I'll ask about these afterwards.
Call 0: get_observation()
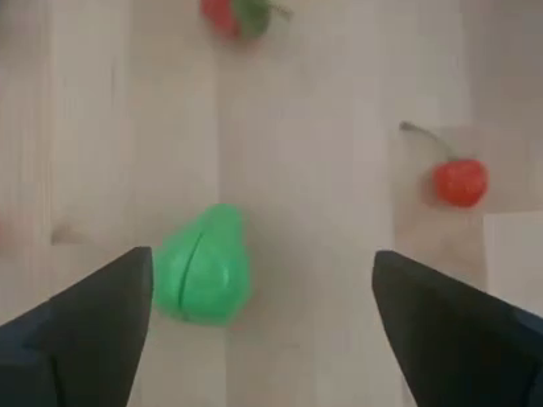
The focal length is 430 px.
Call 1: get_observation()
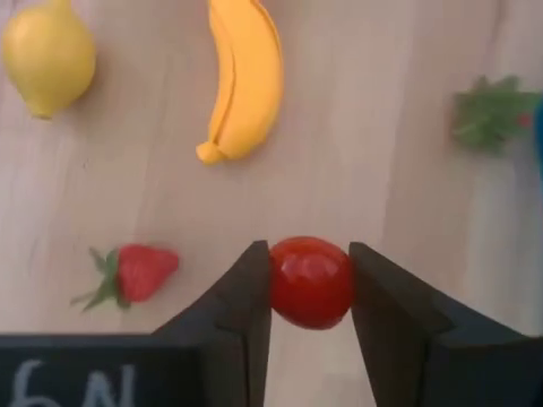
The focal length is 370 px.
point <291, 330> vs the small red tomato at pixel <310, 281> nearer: the small red tomato at pixel <310, 281>
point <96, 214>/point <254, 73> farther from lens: point <96, 214>
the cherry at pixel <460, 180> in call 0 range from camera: 22.9cm
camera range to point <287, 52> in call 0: 24.5cm
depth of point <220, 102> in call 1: 19.6cm
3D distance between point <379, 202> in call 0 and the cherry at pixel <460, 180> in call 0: 4.0cm
